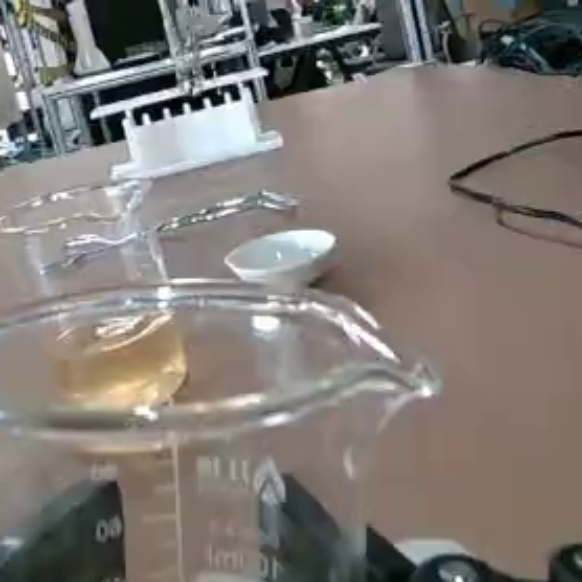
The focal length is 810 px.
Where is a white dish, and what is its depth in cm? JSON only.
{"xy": [287, 260], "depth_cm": 48.2}
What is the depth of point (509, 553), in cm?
23.2
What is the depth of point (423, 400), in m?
0.328
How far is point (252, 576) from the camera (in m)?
0.124
